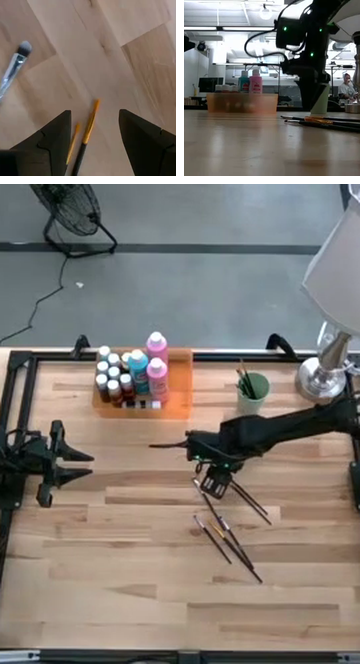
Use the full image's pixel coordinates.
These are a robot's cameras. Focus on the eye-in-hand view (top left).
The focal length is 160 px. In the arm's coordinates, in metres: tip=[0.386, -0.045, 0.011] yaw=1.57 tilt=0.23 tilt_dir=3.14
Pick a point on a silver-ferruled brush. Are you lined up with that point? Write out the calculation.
Silver-ferruled brush: pixel (3, 88)
Going straight down, the gripper lands at: (95, 107)
Gap right in the picture ≈ -0.072 m
Gap up in the picture ≈ 0.016 m
Picture right, in the arm's axes = (cos(yaw), sin(yaw)) = (cos(1.57), sin(1.57)) = (0.001, 1.000)
Picture up, in the arm's axes = (-sin(yaw), cos(yaw)) = (-1.000, 0.001)
Move = gap right × picture right + gap up × picture up = -0.072 × (0.001, 1.000) + 0.016 × (-1.000, 0.001) = (-0.016, -0.072) m
New position = tip + move = (0.386, -0.045) + (-0.016, -0.072) = (0.370, -0.117) m
Distance to move = √((-0.016)² + (-0.072)²) = 0.074 m
Lined up (within 0.02 m)? 0.074 ≥ 0.02, so no
